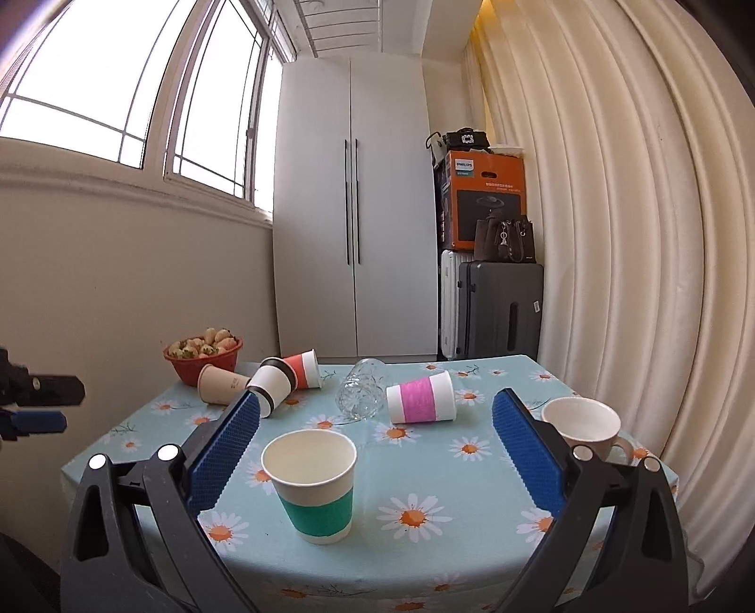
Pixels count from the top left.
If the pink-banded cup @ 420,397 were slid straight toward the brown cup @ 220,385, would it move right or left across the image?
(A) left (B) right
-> A
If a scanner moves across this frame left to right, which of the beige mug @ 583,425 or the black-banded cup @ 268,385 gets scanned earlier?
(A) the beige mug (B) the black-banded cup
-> B
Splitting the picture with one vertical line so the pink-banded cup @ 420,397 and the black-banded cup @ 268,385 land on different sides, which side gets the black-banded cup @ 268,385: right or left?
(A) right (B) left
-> B
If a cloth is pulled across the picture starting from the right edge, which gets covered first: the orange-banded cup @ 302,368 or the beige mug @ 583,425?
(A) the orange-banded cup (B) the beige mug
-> B
